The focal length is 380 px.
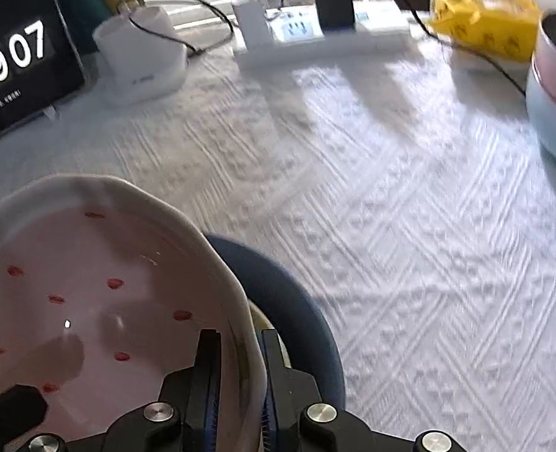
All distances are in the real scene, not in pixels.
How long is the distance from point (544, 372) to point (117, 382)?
0.799 ft

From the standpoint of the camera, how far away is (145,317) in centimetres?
13.9

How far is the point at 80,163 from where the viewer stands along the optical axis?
341 mm

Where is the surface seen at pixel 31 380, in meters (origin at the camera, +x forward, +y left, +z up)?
(0.119, 0.099, -0.063)

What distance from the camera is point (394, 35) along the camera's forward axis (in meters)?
0.332

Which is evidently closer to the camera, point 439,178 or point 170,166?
point 439,178

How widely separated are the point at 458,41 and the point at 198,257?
327 millimetres

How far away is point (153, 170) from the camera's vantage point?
0.318m

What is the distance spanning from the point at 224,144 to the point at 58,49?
0.260m

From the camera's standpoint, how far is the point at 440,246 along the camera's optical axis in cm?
23.9

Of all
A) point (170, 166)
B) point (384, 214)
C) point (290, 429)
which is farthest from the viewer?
point (170, 166)

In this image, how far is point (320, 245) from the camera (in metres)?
0.256

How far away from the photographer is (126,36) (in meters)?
0.347

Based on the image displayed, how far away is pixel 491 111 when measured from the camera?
0.288 metres

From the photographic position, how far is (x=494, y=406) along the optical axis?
180mm

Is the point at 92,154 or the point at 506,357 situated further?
the point at 92,154

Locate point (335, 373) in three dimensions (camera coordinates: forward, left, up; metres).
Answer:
(0.140, -0.024, -0.058)

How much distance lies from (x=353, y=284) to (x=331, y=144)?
4.72 inches

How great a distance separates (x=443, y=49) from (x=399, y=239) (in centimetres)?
23.3

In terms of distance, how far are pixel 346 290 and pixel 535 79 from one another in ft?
0.719

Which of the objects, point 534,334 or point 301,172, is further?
point 301,172

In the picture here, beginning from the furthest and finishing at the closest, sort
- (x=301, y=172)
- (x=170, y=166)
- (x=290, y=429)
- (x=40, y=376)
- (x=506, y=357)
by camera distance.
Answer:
(x=170, y=166) → (x=301, y=172) → (x=506, y=357) → (x=40, y=376) → (x=290, y=429)

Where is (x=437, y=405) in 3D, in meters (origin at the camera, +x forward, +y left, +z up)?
(0.189, -0.097, -0.103)
